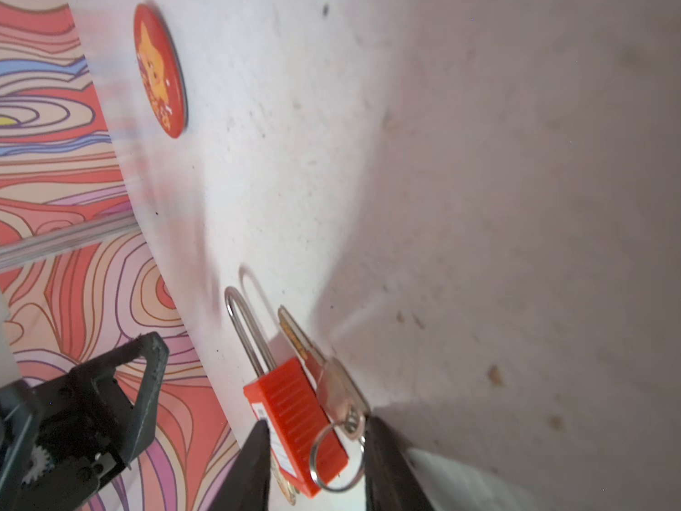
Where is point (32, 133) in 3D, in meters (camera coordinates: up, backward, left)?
(0.181, -0.441, 0.487)

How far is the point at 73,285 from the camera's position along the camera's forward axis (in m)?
0.591

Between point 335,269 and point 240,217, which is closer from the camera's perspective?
point 335,269

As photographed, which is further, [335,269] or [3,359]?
[3,359]

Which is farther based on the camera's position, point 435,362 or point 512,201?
point 435,362

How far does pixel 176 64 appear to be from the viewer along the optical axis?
0.118m

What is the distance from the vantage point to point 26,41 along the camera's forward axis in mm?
358

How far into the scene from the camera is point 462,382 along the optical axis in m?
0.062

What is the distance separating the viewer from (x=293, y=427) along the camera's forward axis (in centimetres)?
11.7

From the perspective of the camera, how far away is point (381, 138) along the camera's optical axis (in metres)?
0.056

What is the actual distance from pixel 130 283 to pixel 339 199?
73.4cm

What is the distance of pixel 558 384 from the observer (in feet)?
0.155

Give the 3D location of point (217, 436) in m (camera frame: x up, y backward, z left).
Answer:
(-0.334, -0.576, 0.245)

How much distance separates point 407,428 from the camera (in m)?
0.082

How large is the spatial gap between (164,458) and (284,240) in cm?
63.7

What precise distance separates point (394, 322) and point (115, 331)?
713 mm

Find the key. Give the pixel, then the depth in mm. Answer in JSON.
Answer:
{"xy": [321, 364], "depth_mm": 107}

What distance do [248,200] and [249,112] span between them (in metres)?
0.032
